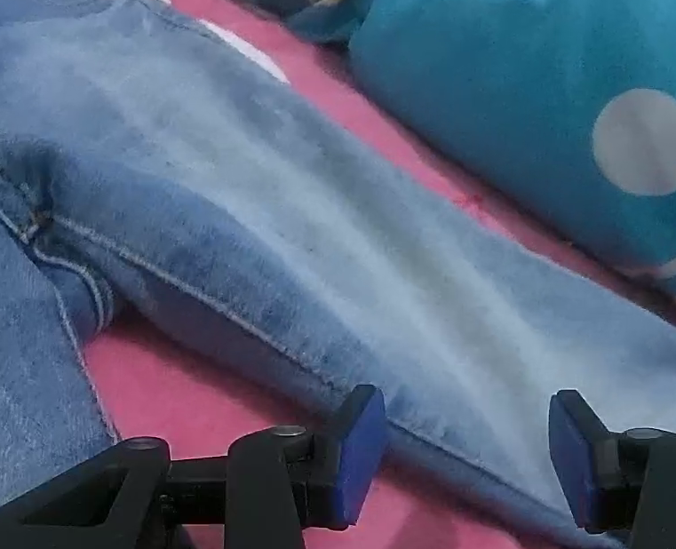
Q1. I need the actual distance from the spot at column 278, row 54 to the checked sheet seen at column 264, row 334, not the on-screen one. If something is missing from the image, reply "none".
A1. none

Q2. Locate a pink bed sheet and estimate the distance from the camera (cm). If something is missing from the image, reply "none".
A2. column 252, row 401, 18.0 centimeters

